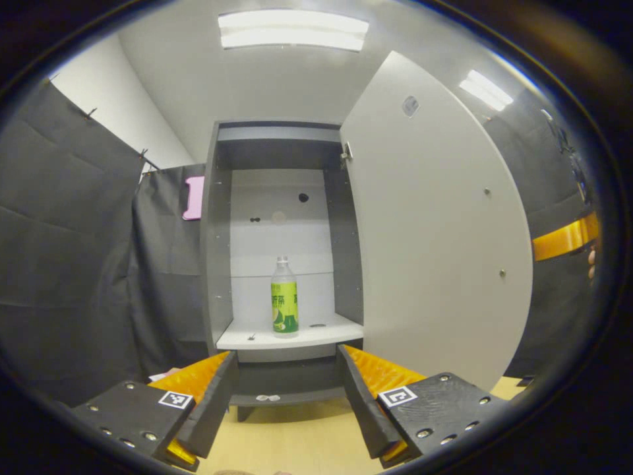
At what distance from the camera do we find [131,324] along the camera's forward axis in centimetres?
69.5

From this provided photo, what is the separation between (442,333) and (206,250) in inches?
18.02

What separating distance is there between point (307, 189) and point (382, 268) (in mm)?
520

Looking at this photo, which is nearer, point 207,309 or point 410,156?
point 410,156

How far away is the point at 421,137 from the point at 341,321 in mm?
543

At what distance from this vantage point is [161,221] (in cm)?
98.0

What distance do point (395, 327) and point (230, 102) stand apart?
8.857 feet

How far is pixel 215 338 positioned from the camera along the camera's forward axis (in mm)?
369

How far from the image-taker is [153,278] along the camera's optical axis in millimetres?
847

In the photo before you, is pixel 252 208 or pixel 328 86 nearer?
pixel 252 208

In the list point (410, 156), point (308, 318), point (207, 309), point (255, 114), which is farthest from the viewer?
point (255, 114)

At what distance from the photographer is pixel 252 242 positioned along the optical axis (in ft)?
2.293

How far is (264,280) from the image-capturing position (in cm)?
67.8

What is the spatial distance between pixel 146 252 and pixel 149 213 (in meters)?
0.286

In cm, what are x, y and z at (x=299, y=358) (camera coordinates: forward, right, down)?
(63.0, -4.1, 48.5)

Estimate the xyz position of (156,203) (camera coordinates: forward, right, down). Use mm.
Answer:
(1011, -976, -248)

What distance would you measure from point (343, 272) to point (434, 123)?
0.523 m

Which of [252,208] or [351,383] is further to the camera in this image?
[252,208]

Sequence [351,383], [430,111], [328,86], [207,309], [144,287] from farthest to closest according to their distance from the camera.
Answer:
[328,86] → [144,287] → [207,309] → [430,111] → [351,383]

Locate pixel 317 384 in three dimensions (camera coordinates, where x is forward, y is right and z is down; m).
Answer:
(0.449, 0.025, 0.460)

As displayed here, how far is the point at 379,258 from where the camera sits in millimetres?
413

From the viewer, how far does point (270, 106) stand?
2031 millimetres

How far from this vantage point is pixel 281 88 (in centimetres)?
176.5
